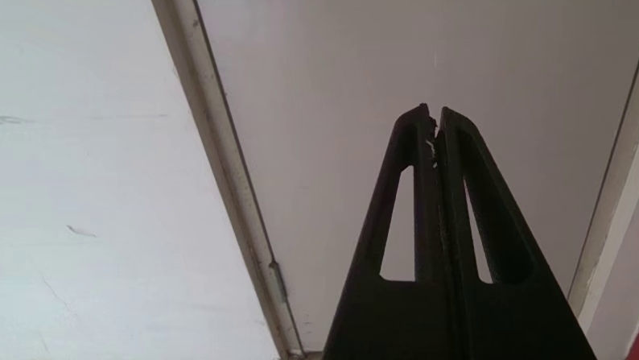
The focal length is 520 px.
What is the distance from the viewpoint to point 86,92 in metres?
0.652

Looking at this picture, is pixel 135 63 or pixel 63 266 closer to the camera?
pixel 135 63

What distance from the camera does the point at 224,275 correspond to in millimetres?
846

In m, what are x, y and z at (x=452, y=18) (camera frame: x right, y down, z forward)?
(0.142, -0.172, 0.533)

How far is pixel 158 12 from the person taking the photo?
57.5 cm

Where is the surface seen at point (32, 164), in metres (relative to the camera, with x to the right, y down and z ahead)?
(-0.373, -0.022, 0.737)

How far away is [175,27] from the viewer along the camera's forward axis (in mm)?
605

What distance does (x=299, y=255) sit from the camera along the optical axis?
83.9 cm

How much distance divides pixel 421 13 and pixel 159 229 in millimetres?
490

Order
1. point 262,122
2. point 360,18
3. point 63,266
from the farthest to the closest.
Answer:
point 63,266
point 262,122
point 360,18

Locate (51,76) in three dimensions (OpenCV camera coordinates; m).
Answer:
(-0.309, -0.121, 0.642)

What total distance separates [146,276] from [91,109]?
0.310 metres

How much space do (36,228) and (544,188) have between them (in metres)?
0.725

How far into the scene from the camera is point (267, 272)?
0.874 m

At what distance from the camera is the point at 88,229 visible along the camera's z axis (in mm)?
810

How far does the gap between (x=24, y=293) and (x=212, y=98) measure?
520 mm

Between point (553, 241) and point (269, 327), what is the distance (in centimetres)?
49.1

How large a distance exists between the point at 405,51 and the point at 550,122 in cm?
19.9

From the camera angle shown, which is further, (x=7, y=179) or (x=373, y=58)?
(x=7, y=179)

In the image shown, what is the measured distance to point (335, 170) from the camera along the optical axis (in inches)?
27.83

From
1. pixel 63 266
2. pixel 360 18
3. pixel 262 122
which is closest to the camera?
pixel 360 18

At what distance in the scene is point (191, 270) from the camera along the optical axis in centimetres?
84.8
